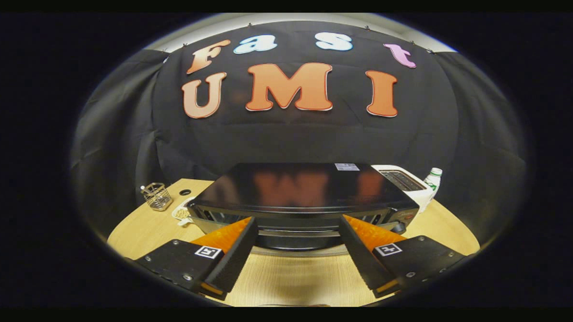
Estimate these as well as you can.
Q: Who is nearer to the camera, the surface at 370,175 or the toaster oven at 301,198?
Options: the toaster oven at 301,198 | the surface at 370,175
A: the toaster oven at 301,198
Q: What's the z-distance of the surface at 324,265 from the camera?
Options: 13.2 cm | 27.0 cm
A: 27.0 cm
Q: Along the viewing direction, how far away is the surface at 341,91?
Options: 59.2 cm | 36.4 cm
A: 59.2 cm
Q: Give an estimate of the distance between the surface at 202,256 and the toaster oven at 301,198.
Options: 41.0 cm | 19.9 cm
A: 19.9 cm
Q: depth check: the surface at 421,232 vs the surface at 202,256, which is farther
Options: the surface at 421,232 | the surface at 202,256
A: the surface at 421,232
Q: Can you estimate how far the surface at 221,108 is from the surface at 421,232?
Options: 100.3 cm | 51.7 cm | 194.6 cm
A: 100.3 cm
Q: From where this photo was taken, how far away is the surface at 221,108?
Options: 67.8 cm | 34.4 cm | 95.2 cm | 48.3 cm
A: 67.8 cm
